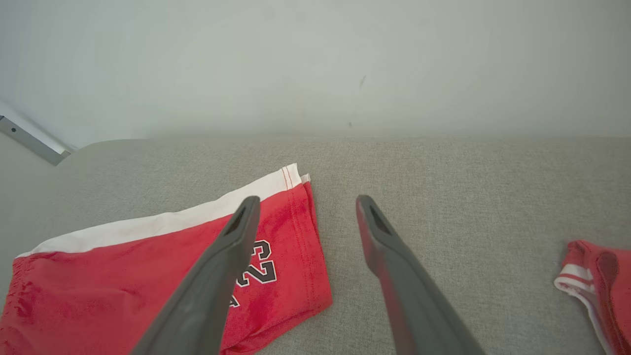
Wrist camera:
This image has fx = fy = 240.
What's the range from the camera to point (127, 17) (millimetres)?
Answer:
Approximately 362 millimetres.
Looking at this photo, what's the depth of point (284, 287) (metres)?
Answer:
0.187 metres from the camera.
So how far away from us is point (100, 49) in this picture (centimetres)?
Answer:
That's 42.6 centimetres.
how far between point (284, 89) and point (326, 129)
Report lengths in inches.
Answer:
Roughly 4.2 inches in a straight line.
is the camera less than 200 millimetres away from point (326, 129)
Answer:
No
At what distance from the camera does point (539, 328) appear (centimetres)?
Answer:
It's 15.4 centimetres away.
